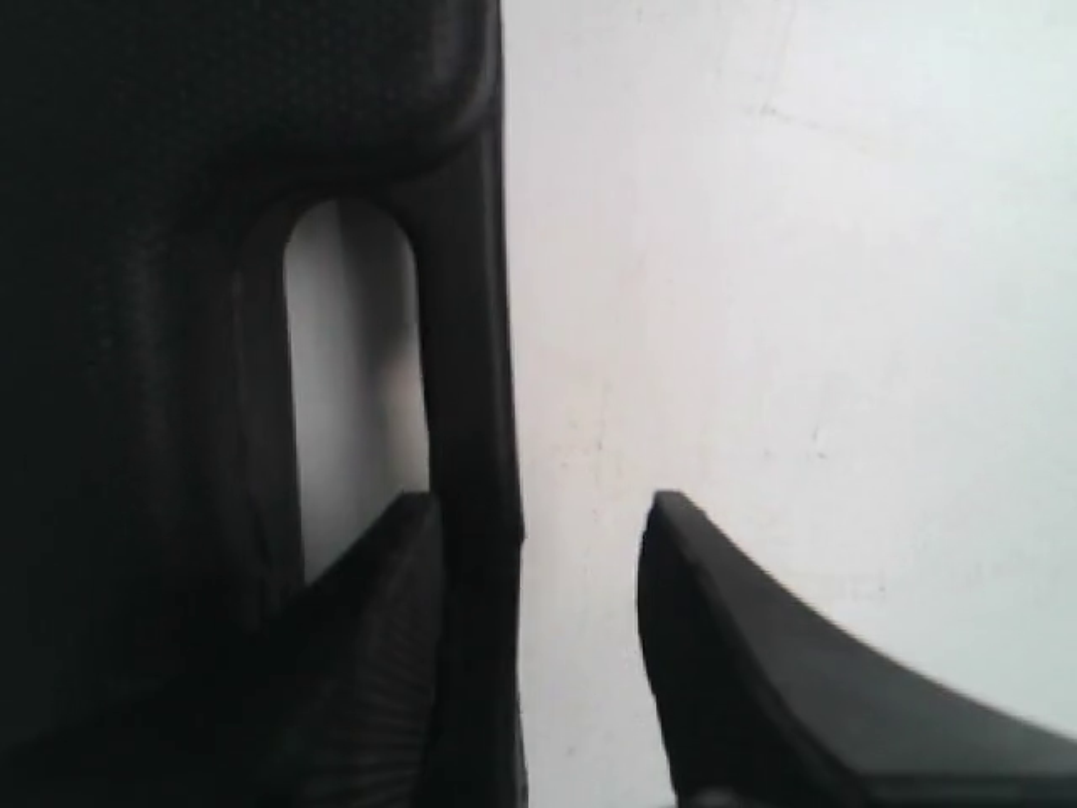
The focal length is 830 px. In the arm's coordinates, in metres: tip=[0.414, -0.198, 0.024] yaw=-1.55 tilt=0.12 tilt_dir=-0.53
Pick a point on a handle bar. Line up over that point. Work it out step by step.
Handle bar: at (466, 371)
Where the gripper would land: (528, 461)
Error right in the picture ≈ -0.011 m
Error up in the picture ≈ 0.029 m
Picture right, in the arm's axes = (cos(yaw), sin(yaw)) = (cos(-1.55), sin(-1.55)) = (0.021, -1.000)
Picture up, in the arm's axes = (-sin(yaw), cos(yaw)) = (1.000, 0.021)
Move = error right * picture right + error up * picture up = -0.011 * (0.021, -1.000) + 0.029 * (1.000, 0.021) = (0.029, 0.012) m
New position = tip + move = (0.414, -0.198) + (0.029, 0.012) = (0.443, -0.186) m
Length of the move = sqrt(0.029^2 + 0.012^2) = 0.031 m
Lined up before moving (within 0.02 m)? 0.031 >= 0.02, so no
